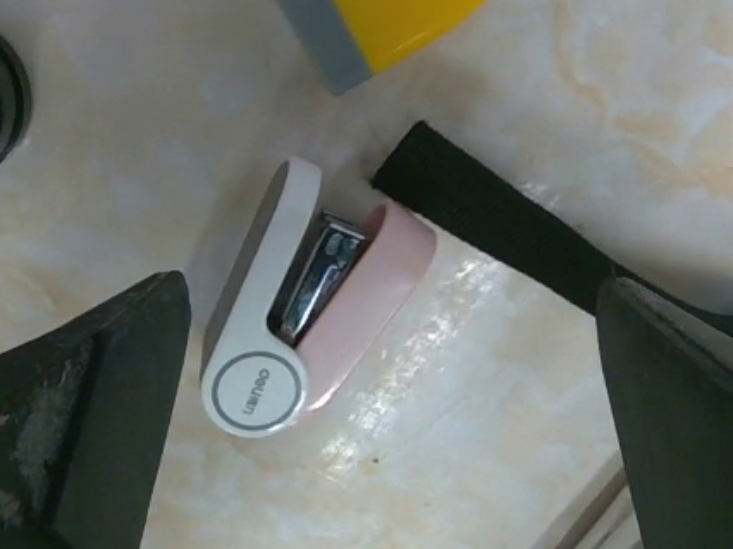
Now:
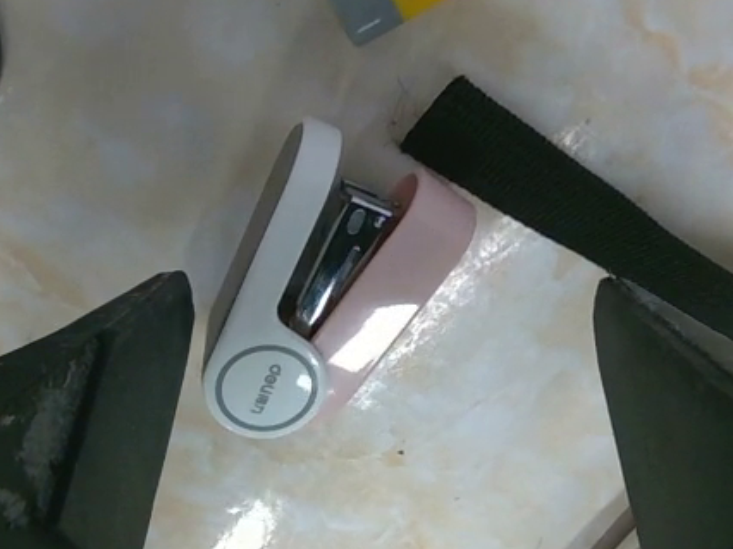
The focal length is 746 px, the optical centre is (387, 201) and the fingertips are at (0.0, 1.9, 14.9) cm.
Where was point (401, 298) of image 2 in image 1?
[372, 312]
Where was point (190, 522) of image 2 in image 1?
[182, 529]
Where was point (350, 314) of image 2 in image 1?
[329, 325]
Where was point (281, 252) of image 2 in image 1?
[270, 268]
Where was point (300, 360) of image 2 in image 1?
[286, 365]
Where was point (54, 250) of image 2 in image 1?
[68, 274]
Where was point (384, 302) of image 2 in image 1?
[358, 315]
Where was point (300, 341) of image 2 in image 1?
[286, 348]
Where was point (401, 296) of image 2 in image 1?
[373, 311]
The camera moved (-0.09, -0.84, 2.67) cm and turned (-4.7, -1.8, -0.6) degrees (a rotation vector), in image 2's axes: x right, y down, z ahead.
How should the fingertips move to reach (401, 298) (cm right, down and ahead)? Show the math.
Same point in image 1: (372, 312)
Lens distortion: small
Without the rotation = (372, 312) rotated by (4.7, 1.8, 0.6) degrees = (395, 250)
Disparity in y = 250 - 298 = -48 px
Pixels from centre = 250 - 201 = 49 px
Depth = (focal length * move down - pixels from centre * move ahead) / disparity = (746 * (-0.84) - 49 * 2.67) / (-48) = (-626.64 - 130.83) / (-48) = -757.47 / (-48) = 15.8 cm
Right of the camera = (x - centre x) * depth / focal length = (401 - 387) * 15.8 / 746 = 0.3 cm
Down from the camera = (y - centre y) * depth / focal length = (298 - 201) * 15.8 / 746 = 2.1 cm
Offset = (right, down, depth) - fingertips = (0.3, 2.1, 15.8) - (0.0, 1.9, 14.9) = (0.3, 0.2, 0.9) cm
Is that point where the fingertips would close? yes
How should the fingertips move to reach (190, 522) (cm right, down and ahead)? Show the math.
Same point in image 1: (182, 529)
Lens distortion: small
Without the rotation = (182, 529) rotated by (4.7, 1.8, 0.6) degrees = (210, 454)
Disparity in y = 454 - 522 = -68 px
Pixels from centre = 454 - 201 = 253 px
Depth = (focal length * move down - pixels from centre * move ahead) / disparity = (746 * (-0.84) - 253 * 2.67) / (-68) = (-626.64 - 675.51) / (-68) = -1302.15 / (-68) = 19.1 cm
Right of the camera = (x - centre x) * depth / focal length = (190 - 387) * 19.1 / 746 = -5.0 cm
Down from the camera = (y - centre y) * depth / focal length = (522 - 201) * 19.1 / 746 = 8.2 cm
Offset = (right, down, depth) - fingertips = (-5.0, 8.2, 19.1) - (0.0, 1.9, 14.9) = (-5.0, 6.3, 4.2) cm
Is that point where the fingertips would close? no
